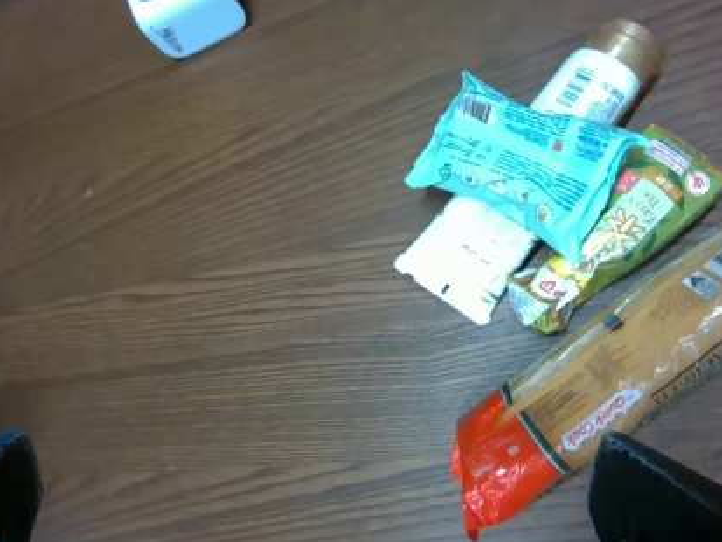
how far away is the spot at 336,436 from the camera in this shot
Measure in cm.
It's 43.2 cm away.
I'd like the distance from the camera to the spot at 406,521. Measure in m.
Looks like 0.408 m.
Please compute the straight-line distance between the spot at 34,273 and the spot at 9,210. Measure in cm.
Somewhere around 8.3 cm.
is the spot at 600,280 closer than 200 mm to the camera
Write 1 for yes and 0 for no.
0
